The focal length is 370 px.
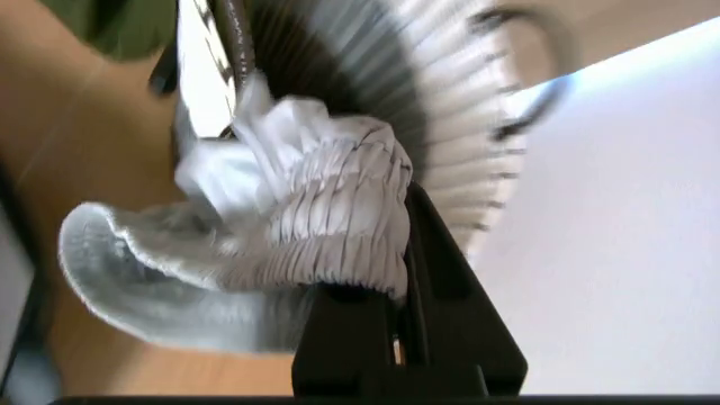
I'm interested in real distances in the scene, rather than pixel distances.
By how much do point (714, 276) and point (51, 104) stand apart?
3.334ft

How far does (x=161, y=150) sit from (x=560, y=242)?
2.480 ft

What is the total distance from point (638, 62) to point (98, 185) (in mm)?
959

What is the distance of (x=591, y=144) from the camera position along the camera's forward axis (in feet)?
2.275

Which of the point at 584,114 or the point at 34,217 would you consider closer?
the point at 34,217

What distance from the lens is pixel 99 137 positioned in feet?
1.887

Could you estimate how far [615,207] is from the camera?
2.119ft

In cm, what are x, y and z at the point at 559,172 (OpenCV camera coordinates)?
(41.3, -5.7, 73.7)

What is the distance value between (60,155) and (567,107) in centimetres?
91.8

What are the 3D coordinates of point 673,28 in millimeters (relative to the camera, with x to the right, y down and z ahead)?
(547, -295, 624)

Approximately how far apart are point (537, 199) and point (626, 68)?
0.290 metres

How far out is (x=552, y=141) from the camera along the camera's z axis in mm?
763

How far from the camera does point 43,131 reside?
1.781ft

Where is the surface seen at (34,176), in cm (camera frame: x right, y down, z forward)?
(-47.6, -3.6, 53.9)

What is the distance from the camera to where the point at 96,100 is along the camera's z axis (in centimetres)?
57.3

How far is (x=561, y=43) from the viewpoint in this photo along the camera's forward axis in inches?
31.19

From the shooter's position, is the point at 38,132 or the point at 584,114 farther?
the point at 584,114

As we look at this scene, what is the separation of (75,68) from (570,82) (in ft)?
2.976

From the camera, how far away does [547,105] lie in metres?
0.798

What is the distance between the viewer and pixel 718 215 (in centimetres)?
54.5
